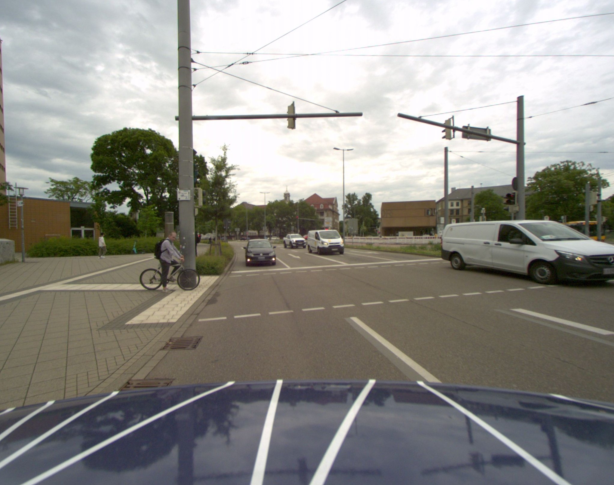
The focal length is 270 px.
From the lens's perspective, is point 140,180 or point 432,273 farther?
point 140,180

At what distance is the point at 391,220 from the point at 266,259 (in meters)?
43.7

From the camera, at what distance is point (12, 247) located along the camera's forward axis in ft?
44.3

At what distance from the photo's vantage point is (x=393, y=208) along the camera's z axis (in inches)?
2101

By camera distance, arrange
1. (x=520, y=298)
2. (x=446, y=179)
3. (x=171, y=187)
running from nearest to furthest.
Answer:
(x=520, y=298) → (x=446, y=179) → (x=171, y=187)

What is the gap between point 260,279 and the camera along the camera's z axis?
10831 millimetres

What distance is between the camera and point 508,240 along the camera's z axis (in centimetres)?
928

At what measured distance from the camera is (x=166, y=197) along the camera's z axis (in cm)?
4319

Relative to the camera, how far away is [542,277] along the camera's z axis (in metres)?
8.40

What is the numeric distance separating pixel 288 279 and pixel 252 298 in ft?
10.3

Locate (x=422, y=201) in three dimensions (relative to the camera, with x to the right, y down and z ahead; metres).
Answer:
(20.63, -7.47, 52.18)

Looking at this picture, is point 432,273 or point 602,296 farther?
point 432,273

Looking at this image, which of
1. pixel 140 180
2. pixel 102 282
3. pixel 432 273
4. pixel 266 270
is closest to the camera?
pixel 102 282

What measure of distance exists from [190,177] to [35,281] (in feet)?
22.7

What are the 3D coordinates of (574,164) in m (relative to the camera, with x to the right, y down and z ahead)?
(70.99, -20.94, 81.25)

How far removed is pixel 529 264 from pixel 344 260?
9865mm

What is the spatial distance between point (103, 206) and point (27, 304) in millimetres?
20362

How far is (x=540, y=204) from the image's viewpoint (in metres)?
83.3

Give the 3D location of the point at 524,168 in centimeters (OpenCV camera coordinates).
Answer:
(919, -315, 1274)

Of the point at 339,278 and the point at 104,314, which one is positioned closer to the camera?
the point at 104,314

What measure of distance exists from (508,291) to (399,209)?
4716 centimetres

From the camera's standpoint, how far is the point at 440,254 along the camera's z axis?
40.7 feet

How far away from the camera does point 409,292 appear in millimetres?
8082
